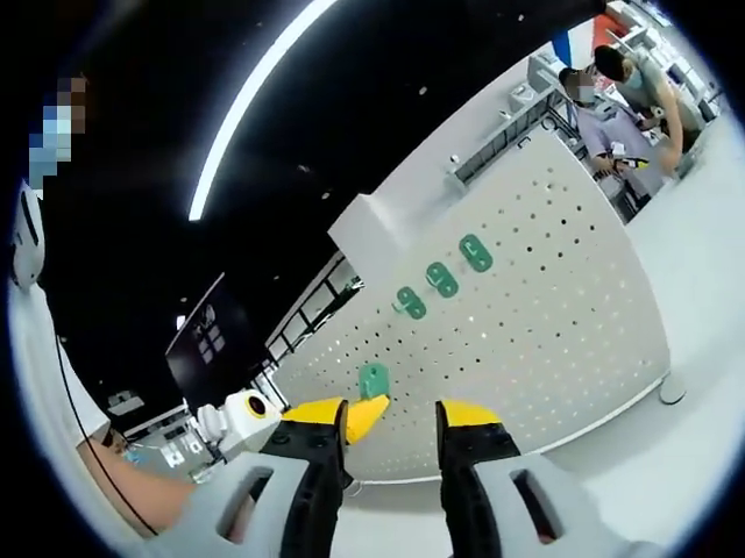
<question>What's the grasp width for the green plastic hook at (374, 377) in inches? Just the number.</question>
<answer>0.9</answer>
